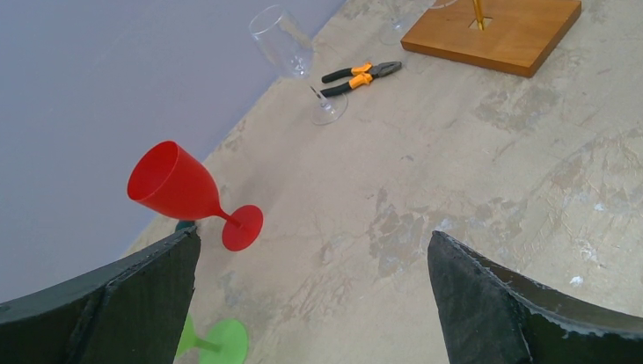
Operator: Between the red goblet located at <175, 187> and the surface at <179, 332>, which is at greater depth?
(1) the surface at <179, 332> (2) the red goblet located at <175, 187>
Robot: 2
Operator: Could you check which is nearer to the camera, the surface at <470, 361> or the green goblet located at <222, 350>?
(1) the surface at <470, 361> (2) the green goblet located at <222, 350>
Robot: 1
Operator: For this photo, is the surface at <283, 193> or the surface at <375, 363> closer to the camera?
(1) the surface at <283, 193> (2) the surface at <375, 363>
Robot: 2
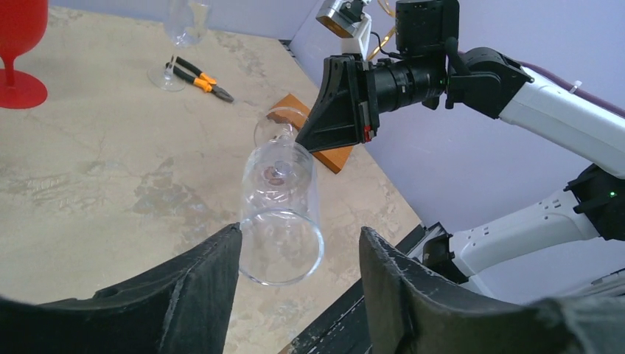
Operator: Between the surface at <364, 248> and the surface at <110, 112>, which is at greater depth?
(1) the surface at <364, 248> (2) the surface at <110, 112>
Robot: 2
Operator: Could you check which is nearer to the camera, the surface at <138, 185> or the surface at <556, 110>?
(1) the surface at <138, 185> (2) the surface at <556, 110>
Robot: 2
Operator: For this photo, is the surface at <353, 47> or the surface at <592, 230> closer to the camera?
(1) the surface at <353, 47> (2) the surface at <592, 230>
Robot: 1
